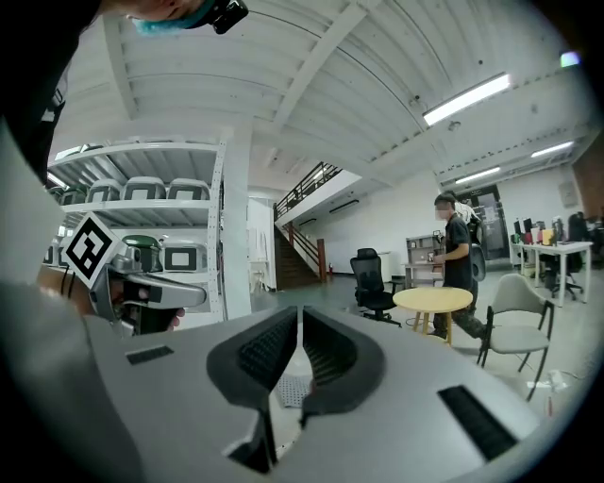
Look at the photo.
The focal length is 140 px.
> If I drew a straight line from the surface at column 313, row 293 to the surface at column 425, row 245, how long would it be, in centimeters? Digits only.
269.7
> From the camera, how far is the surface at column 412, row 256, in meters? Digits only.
2.829
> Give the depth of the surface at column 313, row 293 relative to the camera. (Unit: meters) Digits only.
2.876
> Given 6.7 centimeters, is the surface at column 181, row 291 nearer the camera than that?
No
